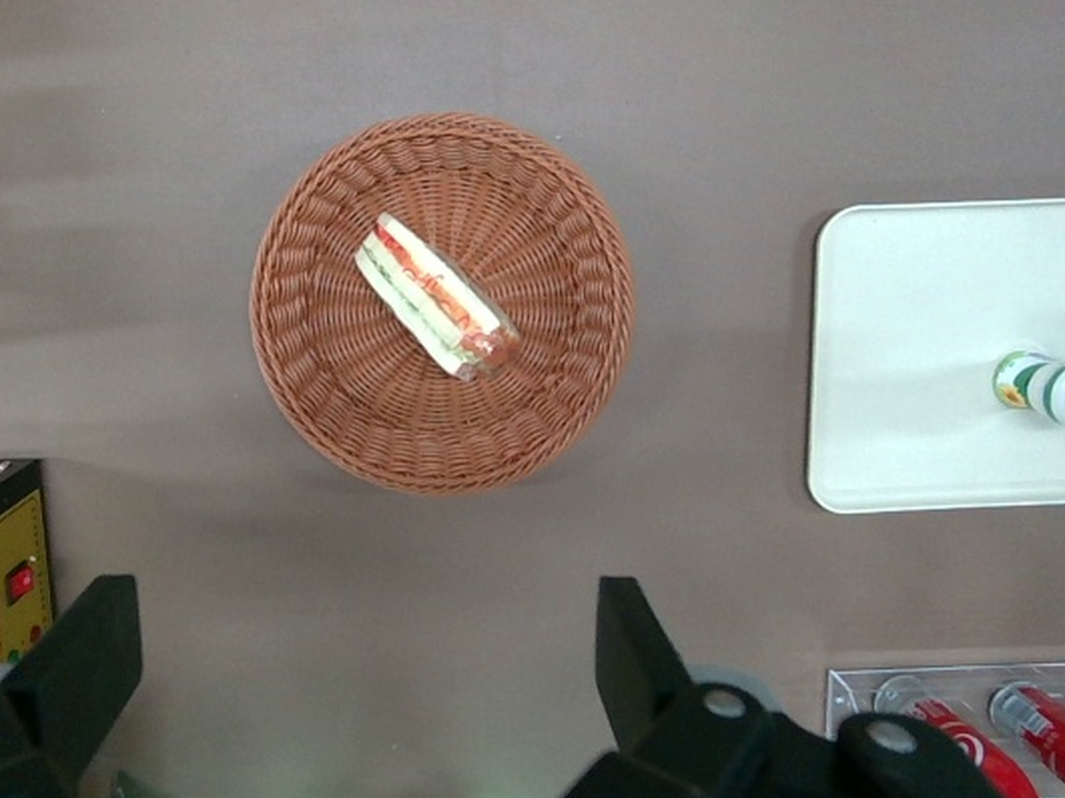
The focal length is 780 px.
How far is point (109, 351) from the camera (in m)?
0.633
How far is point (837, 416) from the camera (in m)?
0.652
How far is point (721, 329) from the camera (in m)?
0.642
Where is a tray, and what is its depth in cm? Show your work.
Pixel: (929, 289)
Edge pixels: (938, 203), (938, 508)
Apparent size = 508 − 203 = 305 px
Actual size ≈ 26.0 cm
Distance from the camera = focal length × actual size ÷ apparent size = 780 × 26.0 ÷ 305 = 66.5 cm
